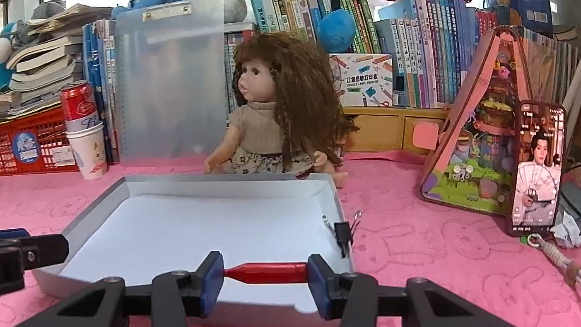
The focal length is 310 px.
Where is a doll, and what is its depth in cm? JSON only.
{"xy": [290, 124], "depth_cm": 44.1}
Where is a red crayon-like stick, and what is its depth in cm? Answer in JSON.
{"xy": [288, 272], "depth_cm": 14.5}
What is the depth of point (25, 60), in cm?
48.0
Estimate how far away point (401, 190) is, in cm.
42.9
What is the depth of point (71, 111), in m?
0.46
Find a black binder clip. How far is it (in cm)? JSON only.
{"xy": [343, 231], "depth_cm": 28.4}
